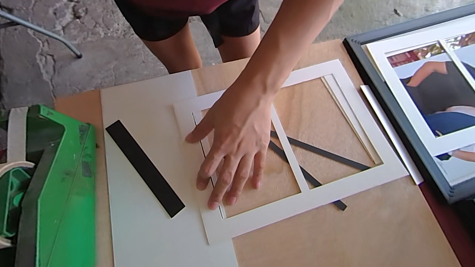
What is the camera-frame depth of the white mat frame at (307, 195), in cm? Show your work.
Opposite edges: (196, 197), (387, 140)
Physical size across the line of sight ~ 31.9 cm
Size in the image = sqrt((387 - 196)**2 + (197 - 140)**2) = 199 px
Focal length ~ 220 px
Distance from the camera = focal length * physical size / size in the image = 220 * 31.9 / 199 = 35.3 cm
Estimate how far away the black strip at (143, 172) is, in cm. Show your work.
Opposite edges: (112, 123), (178, 212)
Physical size across the line of sight ~ 16.6 cm
Size in the image = sqrt((178 - 112)**2 + (212 - 123)**2) = 111 px
Distance from the camera = focal length * physical size / size in the image = 220 * 16.6 / 111 = 32.9 cm
